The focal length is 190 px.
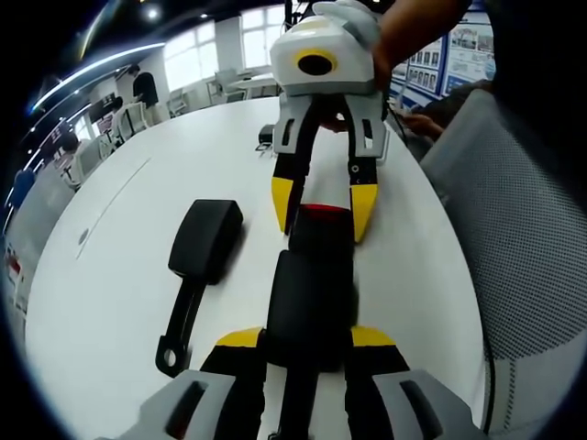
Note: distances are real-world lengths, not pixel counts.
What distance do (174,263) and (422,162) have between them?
368 millimetres

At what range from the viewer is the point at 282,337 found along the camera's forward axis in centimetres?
9.0

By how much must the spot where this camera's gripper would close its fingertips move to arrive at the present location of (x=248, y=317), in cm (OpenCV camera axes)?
(-4.3, 0.2, 1.3)

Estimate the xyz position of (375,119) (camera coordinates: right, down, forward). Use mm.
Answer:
(60, -93, 130)

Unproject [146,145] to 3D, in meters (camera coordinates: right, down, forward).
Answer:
(-0.498, -0.286, 0.421)

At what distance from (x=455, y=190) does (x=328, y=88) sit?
216mm

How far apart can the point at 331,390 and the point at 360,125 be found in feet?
0.640

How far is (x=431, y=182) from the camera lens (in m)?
0.251

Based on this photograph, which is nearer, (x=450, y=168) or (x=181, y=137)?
(x=450, y=168)

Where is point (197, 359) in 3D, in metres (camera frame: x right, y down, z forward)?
(-0.077, 0.092, 0.106)

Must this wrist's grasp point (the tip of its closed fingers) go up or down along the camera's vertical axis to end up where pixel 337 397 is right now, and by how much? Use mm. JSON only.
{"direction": "down", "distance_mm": 46}

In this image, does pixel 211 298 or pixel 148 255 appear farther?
pixel 148 255

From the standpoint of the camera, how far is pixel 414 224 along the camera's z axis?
0.586 feet

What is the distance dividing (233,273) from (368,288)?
0.109 m

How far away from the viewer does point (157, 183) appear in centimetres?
25.2

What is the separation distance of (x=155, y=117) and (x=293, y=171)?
3741 millimetres

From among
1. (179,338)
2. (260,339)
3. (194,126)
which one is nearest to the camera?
(260,339)

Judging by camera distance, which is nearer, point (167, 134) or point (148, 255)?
point (148, 255)

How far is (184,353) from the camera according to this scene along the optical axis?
107mm

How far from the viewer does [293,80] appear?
11.6 cm

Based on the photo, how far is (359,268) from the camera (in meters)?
0.151

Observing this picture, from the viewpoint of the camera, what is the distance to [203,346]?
113mm

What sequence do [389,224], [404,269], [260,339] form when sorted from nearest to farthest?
1. [260,339]
2. [404,269]
3. [389,224]

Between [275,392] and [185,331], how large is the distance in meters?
0.081

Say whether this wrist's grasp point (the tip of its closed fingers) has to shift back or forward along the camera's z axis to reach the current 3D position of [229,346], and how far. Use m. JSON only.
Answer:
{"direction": "back", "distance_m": 0.036}

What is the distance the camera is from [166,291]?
13.9 cm

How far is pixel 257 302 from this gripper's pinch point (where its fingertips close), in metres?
0.043
